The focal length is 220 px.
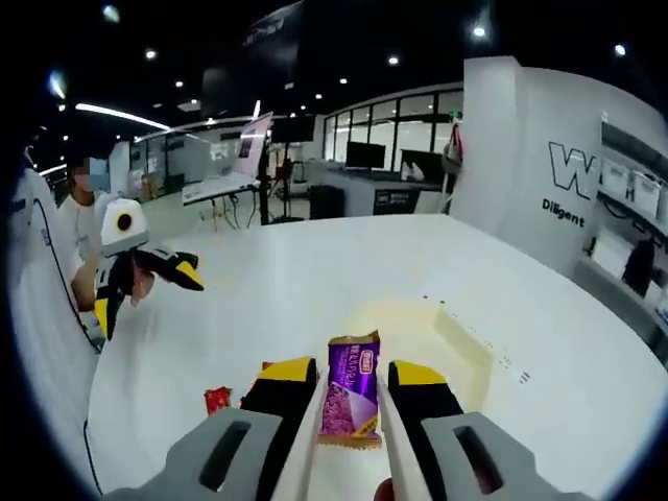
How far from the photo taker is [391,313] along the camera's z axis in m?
0.30

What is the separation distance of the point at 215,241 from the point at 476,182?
2568mm

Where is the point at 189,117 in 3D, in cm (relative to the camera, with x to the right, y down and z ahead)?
(-375.7, -343.3, 338.1)

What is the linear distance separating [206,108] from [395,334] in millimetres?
1090

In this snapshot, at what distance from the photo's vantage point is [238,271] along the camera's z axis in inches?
16.34

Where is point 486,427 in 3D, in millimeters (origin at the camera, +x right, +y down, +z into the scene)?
(44, 52, 44)

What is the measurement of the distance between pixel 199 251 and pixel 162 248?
282mm

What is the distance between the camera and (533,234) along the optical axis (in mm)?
1762

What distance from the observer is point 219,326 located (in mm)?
277

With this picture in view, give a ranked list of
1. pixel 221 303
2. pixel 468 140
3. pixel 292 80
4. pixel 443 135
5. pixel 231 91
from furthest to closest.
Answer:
pixel 443 135 > pixel 468 140 > pixel 231 91 > pixel 292 80 > pixel 221 303

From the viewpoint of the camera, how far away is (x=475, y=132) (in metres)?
1.93

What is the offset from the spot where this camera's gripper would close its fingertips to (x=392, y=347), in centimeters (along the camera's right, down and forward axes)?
(4.8, 5.6, 14.1)

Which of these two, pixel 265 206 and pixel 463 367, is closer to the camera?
pixel 463 367

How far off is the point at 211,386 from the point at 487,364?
0.33m

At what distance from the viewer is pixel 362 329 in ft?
0.91

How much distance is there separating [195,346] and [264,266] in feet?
0.77

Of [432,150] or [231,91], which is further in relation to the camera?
[432,150]

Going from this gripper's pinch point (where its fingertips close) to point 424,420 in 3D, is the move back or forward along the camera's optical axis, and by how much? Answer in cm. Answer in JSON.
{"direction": "back", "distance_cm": 7.6}

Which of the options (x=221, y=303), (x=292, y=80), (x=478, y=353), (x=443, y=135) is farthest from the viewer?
(x=443, y=135)

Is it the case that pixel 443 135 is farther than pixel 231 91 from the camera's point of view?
Yes

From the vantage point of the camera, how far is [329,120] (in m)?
5.39

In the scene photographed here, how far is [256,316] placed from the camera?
30.8 cm

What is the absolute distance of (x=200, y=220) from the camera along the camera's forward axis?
2762 mm

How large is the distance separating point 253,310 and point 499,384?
375mm

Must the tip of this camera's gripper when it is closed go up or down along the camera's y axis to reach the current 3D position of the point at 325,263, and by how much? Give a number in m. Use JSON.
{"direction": "up", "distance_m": 0.051}

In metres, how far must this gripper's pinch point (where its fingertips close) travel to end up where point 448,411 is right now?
0.07

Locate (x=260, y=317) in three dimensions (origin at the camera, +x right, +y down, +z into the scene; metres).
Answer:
(-0.130, 0.084, 0.307)
